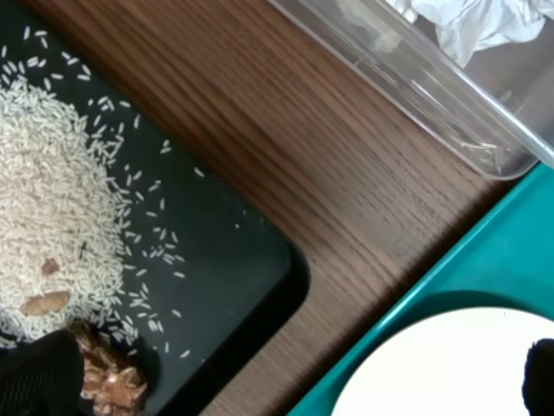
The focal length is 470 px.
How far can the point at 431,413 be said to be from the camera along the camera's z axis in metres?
0.292

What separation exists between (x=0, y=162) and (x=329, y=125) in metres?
0.194

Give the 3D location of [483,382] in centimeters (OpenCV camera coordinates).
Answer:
(13.1, 11.0, 28.8)

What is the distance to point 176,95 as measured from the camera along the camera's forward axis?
27.7 centimetres

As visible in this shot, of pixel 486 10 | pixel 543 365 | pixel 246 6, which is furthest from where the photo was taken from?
pixel 246 6

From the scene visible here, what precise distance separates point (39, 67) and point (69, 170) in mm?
61

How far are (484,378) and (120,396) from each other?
0.223m

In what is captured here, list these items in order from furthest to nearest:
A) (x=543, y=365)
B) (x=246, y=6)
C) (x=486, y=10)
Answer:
(x=246, y=6), (x=486, y=10), (x=543, y=365)

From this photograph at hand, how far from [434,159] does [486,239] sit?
0.059 meters

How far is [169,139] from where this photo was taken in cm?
27.8

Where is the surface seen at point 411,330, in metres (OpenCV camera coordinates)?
(0.083, 0.075, 0.280)

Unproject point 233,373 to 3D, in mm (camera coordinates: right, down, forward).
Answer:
(-26, 100, 286)

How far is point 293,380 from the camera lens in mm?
299

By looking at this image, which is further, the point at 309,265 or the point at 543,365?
the point at 309,265

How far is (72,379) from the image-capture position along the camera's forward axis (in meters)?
0.096

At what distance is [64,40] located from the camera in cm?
27.5

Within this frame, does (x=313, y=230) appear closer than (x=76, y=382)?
No

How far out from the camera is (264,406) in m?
0.302

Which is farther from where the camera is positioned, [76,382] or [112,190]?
[112,190]

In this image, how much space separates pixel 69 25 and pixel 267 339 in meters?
0.219

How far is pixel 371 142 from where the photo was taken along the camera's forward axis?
0.906ft

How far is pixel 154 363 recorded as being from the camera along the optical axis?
0.297m

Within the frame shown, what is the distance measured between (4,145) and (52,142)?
0.090ft
